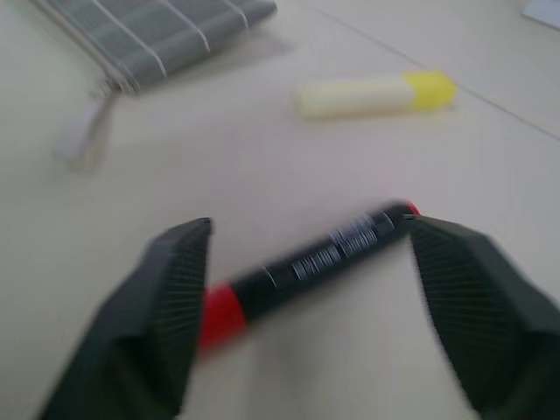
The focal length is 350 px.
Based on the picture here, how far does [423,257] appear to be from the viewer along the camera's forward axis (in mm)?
91

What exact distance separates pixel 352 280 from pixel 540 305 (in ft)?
0.297

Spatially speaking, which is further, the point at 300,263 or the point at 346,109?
the point at 346,109

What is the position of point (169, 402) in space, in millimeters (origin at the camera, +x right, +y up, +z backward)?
(-22, -38, -68)

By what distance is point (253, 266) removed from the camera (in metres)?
0.147

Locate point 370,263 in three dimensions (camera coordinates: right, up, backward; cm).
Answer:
(4.1, -2.4, -15.4)

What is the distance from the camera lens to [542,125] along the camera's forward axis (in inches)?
9.39

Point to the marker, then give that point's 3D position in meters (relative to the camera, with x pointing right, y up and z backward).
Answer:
(306, 267), at (0.011, -0.022, -0.133)

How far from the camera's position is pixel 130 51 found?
0.203m

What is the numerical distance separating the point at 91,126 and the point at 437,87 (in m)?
0.204

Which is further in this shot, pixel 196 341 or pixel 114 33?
pixel 114 33

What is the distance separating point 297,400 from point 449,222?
0.245ft

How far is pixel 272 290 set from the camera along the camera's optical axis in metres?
0.126

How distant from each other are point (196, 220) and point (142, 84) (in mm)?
129

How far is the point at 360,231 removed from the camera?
0.479 ft

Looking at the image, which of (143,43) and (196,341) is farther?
(143,43)

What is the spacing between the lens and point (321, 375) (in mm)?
121

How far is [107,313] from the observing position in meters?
0.062
